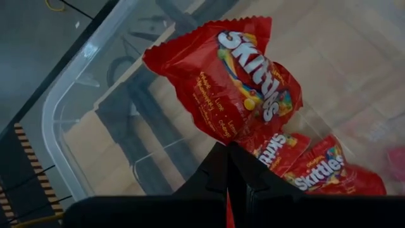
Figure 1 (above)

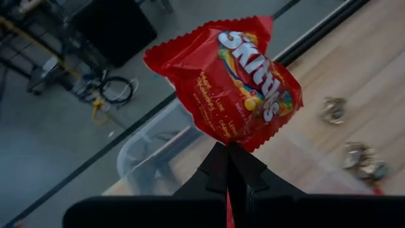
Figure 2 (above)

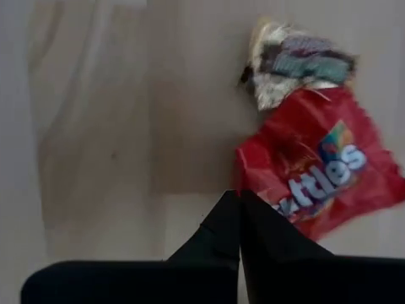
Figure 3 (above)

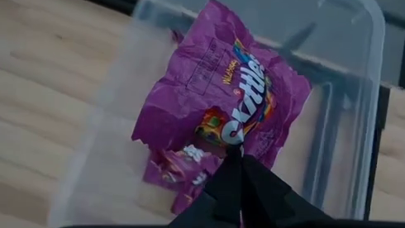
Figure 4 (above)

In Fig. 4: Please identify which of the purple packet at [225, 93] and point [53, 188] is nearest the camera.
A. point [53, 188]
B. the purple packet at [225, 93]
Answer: B
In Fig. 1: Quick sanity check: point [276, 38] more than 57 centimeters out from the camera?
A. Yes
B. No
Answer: B
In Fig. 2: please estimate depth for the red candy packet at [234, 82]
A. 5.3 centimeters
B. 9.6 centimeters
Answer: B
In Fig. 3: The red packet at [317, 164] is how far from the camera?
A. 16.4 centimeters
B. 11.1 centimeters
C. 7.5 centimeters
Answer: B
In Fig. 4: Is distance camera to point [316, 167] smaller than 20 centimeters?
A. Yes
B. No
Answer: B
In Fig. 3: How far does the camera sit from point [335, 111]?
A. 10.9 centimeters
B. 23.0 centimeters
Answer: A
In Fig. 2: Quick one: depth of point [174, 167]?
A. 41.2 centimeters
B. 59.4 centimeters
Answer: A
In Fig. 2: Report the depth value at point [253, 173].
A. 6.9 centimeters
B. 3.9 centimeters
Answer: A
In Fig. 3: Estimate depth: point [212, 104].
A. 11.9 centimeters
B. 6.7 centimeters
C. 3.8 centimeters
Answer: A
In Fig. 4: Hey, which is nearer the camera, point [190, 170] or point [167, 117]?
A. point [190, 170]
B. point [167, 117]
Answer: B
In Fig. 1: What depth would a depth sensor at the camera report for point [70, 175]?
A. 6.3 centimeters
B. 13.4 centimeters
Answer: B
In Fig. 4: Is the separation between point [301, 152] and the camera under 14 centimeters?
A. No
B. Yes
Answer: A
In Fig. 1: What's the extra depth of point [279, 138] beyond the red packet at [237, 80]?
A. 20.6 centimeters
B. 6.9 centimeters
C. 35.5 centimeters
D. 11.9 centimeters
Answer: D
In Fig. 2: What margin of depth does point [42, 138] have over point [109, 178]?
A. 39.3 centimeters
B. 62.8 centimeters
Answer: B
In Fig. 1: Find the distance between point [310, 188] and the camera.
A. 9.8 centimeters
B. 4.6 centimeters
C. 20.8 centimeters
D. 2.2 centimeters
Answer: C
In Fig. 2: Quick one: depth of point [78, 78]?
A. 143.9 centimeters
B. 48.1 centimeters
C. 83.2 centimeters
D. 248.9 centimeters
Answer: D
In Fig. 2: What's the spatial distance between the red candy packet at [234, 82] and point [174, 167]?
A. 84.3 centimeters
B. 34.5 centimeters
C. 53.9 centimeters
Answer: B
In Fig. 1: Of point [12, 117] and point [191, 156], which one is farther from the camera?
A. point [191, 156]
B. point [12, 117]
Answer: B
